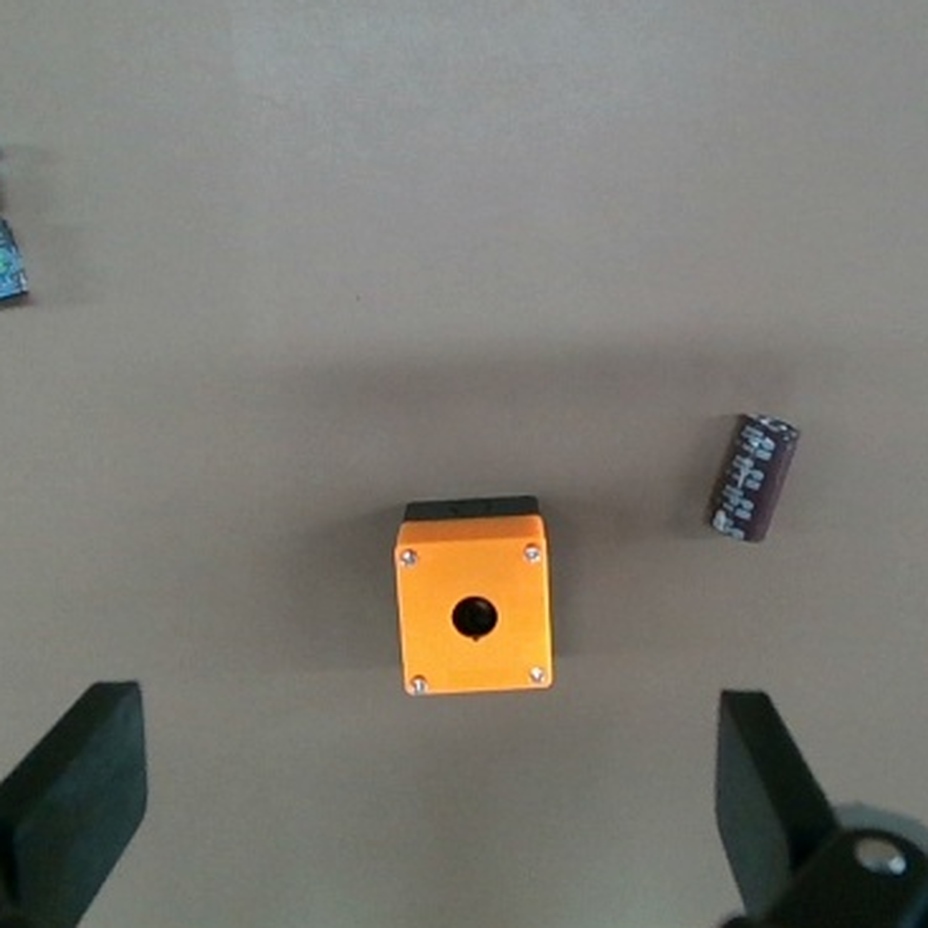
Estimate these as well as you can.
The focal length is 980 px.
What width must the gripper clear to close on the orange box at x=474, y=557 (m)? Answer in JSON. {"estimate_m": 0.072}
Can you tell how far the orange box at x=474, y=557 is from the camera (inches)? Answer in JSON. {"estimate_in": 18.4}
